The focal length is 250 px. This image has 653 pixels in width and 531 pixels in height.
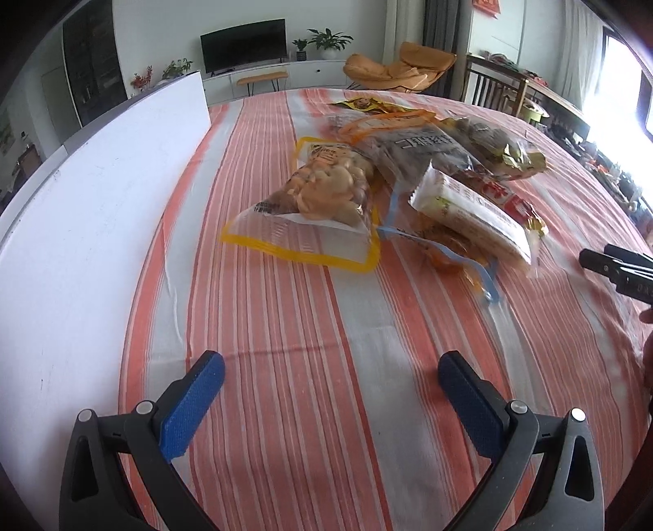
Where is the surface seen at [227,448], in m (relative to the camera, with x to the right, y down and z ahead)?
(-0.044, 0.071, 0.082)

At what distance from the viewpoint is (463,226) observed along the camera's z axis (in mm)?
124

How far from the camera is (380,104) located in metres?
0.30

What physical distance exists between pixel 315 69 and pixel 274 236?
2.56m

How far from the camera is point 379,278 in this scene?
0.13 m

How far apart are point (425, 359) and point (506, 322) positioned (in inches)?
2.31

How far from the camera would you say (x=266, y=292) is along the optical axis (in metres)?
0.13

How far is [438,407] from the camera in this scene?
0.09 metres

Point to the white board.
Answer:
[82, 229]

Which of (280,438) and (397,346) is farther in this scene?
(397,346)

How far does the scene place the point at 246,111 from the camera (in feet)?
1.05

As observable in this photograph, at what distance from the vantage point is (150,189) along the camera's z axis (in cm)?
15.1

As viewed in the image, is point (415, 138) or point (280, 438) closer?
point (280, 438)

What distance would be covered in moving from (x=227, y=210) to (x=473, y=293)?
174 millimetres

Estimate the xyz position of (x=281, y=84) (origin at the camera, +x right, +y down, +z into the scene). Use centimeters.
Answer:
(-46.1, -186.3, 182.2)

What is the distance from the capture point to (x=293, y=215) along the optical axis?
149mm

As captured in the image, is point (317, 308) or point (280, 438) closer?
point (280, 438)

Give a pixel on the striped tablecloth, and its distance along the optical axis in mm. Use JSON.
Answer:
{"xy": [286, 327], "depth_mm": 117}

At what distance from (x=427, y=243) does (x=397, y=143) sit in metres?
0.10

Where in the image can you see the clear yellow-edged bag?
[314,196]
